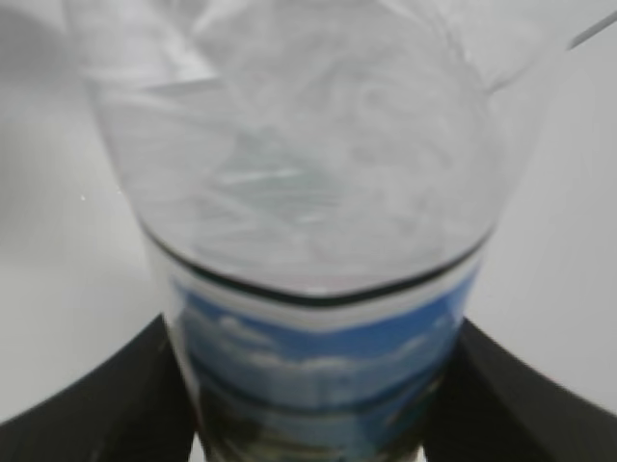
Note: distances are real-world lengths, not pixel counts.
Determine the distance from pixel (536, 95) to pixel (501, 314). 17.6 centimeters
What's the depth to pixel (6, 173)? 21.1 centimeters
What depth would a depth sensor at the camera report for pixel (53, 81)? 25.0 centimeters
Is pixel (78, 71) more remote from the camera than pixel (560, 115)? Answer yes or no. No
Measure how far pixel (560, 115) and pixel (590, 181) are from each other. 6.0 centimeters
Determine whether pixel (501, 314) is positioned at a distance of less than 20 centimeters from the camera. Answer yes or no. No
